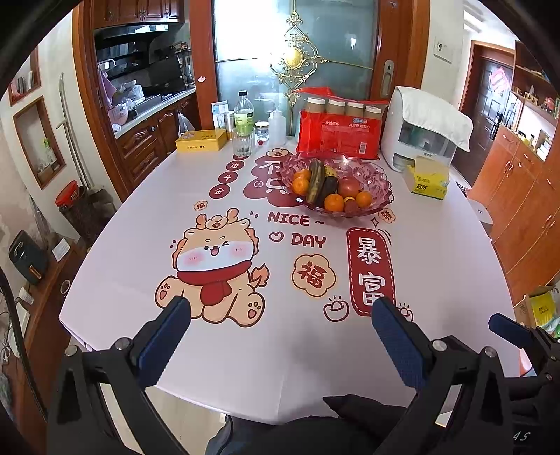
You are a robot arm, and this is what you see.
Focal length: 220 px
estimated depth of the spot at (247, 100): 25.8 inches.
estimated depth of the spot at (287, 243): 17.2 inches.
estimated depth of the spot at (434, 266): 15.4 inches.
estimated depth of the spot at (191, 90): 66.9 inches.
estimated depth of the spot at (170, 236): 17.5 inches.
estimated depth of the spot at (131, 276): 14.7 inches.
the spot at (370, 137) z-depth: 24.4 inches.
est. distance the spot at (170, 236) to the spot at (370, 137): 26.3 inches.
